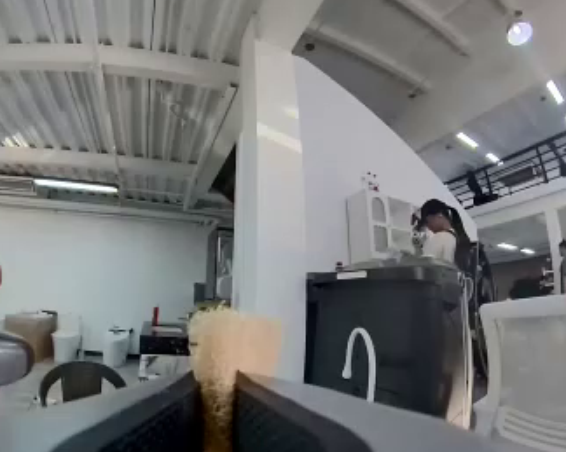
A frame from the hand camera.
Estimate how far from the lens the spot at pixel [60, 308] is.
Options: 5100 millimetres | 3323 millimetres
3323 millimetres
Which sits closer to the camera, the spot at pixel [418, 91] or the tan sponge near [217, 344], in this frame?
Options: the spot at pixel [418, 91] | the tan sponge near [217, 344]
the tan sponge near [217, 344]
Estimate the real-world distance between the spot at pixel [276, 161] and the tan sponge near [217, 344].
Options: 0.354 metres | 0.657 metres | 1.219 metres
1.219 metres
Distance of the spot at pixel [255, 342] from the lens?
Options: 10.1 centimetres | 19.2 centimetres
10.1 centimetres
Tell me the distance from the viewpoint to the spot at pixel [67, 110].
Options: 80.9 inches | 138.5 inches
80.9 inches
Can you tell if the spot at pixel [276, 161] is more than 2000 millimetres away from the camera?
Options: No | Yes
No
